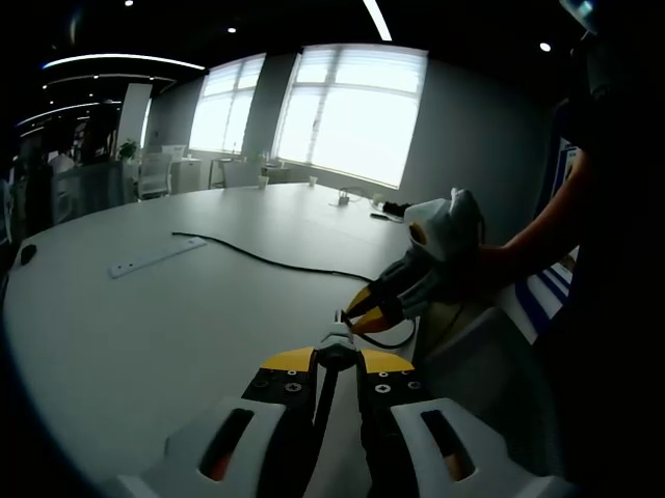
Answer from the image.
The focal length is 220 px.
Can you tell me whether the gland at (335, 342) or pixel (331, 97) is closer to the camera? gland at (335, 342)
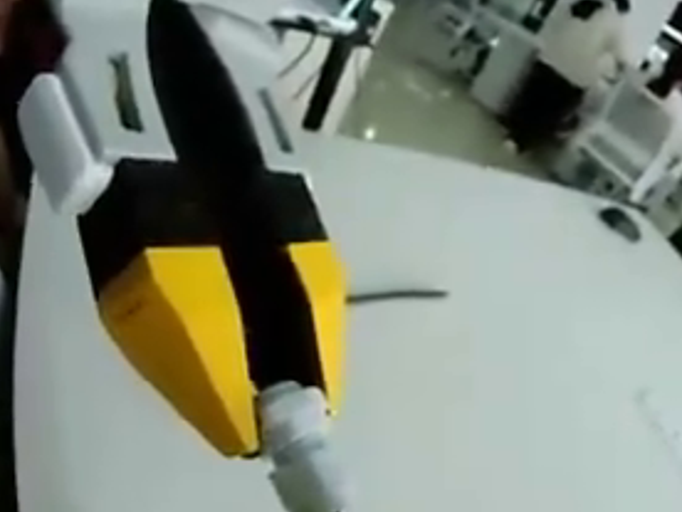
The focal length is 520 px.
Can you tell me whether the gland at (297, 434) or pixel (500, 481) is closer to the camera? gland at (297, 434)
